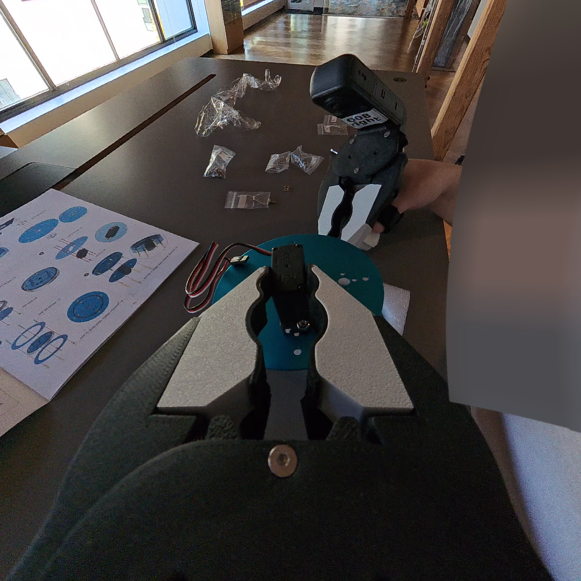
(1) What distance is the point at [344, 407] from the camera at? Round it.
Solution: It's roughly 7 cm from the lens.
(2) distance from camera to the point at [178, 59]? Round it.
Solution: Close to 416 cm.
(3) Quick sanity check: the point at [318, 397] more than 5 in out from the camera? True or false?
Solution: False
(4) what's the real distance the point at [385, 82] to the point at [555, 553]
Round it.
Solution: Somewhere around 91 cm.
